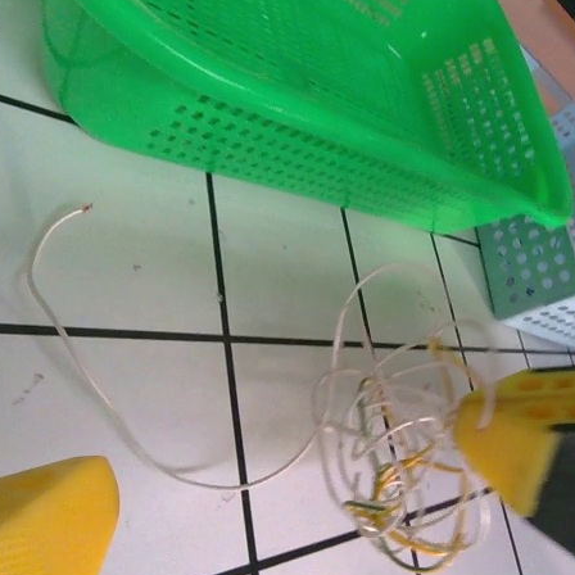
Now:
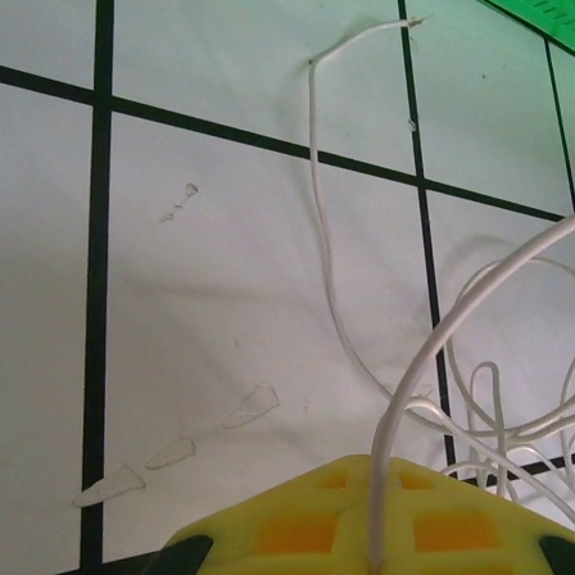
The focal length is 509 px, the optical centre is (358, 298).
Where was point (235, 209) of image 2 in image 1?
[74, 385]
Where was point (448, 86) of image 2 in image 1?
[253, 262]
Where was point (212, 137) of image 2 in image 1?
[57, 337]
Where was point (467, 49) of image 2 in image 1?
[270, 230]
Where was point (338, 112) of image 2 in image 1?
[158, 300]
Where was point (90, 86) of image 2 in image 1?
out of view
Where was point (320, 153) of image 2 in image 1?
[143, 332]
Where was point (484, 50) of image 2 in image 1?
[285, 228]
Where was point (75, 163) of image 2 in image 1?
out of view
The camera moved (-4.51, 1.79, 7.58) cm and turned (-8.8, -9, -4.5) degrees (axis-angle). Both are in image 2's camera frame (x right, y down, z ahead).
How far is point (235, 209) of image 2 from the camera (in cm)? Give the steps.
In image 1: (74, 385)
Lens distortion: small
With the camera's turn undone = (74, 385) rotated by (8.8, 9, 4.5) degrees = (171, 285)
Disparity in y = 285 - 209 = 76 px
Pixels from centre = 285 - 298 = -13 px
Depth = (focal length × move down - pixels from centre × move ahead) / disparity = (509 × 1.79 - (-13) × 7.58) / 76 = (911.11 - (-98.54)) / 76 = 1009.65 / 76 = 13.3 cm
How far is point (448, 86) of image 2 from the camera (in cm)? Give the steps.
In image 1: (253, 262)
Lens distortion: small
With the camera's turn undone = (253, 262) rotated by (8.8, 9, 4.5) degrees = (339, 178)
Disparity in x = 339 - 448 = -109 px
Pixels from centre = 339 - 358 = -19 px
Depth = (focal length × move right - pixels from centre × move ahead) / disparity = (509 × (-4.51) - (-19) × 7.58) / (-109) = (-2295.59 - (-144.02)) / (-109) = -2151.57 / (-109) = 19.7 cm
